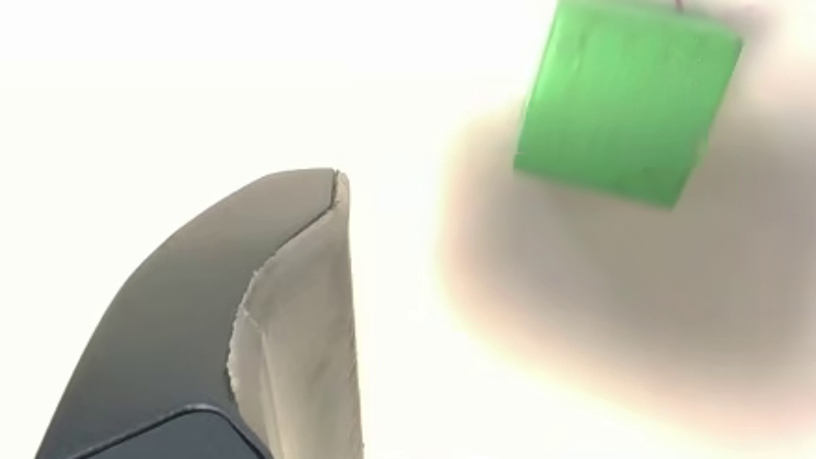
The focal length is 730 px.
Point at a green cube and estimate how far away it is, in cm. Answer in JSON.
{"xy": [627, 99], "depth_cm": 16.2}
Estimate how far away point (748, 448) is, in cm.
22.5
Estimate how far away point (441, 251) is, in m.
0.225
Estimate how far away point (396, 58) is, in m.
0.203
